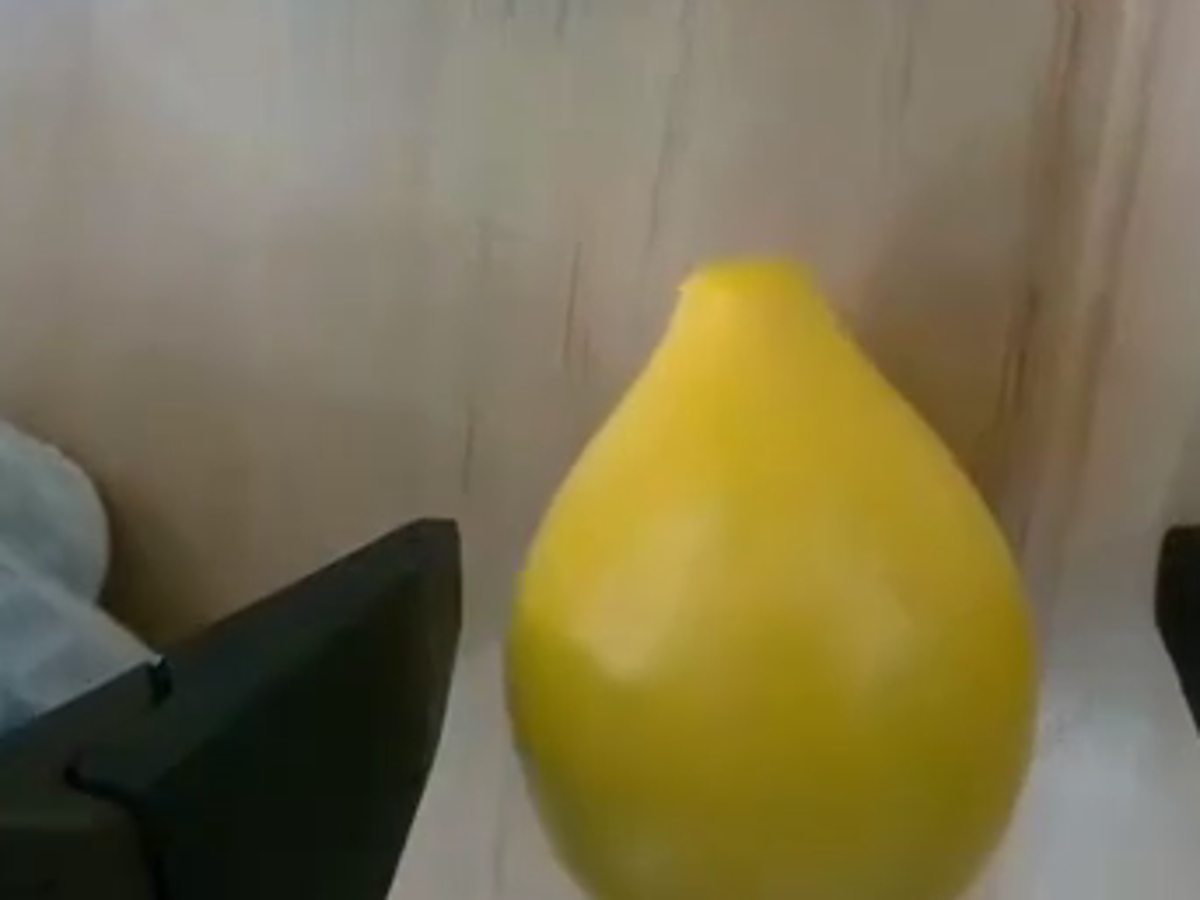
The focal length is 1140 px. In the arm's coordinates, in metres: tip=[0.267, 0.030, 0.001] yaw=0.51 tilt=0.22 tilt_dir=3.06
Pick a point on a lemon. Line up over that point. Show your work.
Lemon: at (771, 660)
Where the gripper would land: (821, 568)
Error right in the image ≈ -0.003 m
Error up in the image ≈ 0.001 m
Image right, in the arm's axes = (cos(yaw), sin(yaw)) = (cos(0.51), sin(0.51)) = (0.873, 0.488)
Image up, in the arm's axes = (-sin(yaw), cos(yaw)) = (-0.488, 0.873)
Move = error right × image right + error up × image up = -0.003 × (0.873, 0.488) + 0.001 × (-0.488, 0.873) = (-0.003, -0.001) m
Target = tip + move = (0.267, 0.030) + (-0.003, -0.001) = (0.264, 0.029) m
Length of the move = √((-0.003)² + (-0.001)²) = 0.003 m
Already lined up (within 0.02 m)? 0.003 < 0.02, so yes
